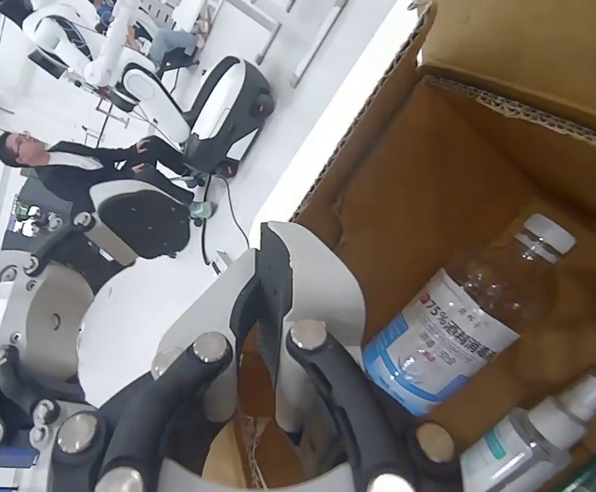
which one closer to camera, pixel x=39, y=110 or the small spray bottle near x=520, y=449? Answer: the small spray bottle near x=520, y=449
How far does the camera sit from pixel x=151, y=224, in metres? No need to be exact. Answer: 0.19 meters
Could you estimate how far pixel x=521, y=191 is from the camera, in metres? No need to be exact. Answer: 0.28 meters
